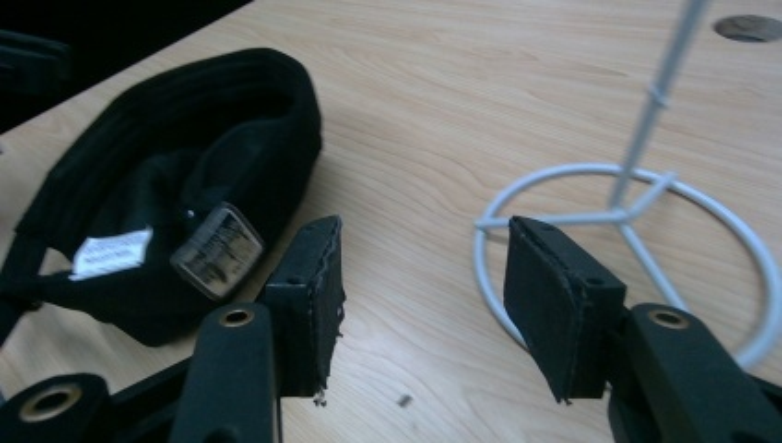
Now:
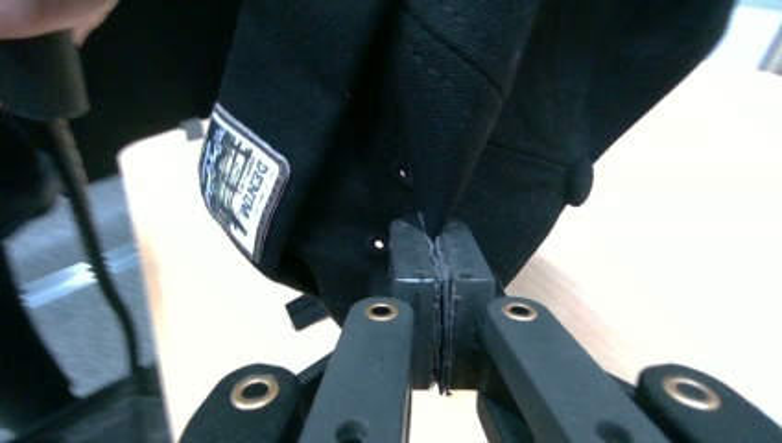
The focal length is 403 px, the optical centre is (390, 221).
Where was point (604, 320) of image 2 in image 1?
[385, 188]
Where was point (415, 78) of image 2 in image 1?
moved
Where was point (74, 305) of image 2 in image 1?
out of view
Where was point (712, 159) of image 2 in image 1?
[471, 44]
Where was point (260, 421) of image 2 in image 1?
on the gripper
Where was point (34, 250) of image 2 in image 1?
out of view
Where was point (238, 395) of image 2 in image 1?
on the gripper
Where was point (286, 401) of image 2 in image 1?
on the gripper
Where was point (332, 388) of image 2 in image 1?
on the gripper
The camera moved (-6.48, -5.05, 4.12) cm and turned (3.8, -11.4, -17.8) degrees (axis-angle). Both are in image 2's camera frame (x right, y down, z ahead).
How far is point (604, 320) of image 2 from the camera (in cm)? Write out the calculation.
Match in image 1: (385, 188)
Lens distortion: small
Corrected for the turn = (385, 188) rotated by (-3.8, 11.4, 17.8) degrees = (471, 227)
Shift in x = 471 − 604 = -133 px
Pixels from centre = 471 − 390 = 81 px
Depth = (focal length × move right − pixels from centre × move ahead) / shift = (403 × (-6.48) − 81 × 4.12) / (-133) = (-2611.44 − 333.72) / (-133) = -2945.16 / (-133) = 22.1 cm
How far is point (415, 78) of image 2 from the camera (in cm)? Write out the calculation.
Match in image 1: it moved, so can't triangulate
Depth ≈ 8.0 cm
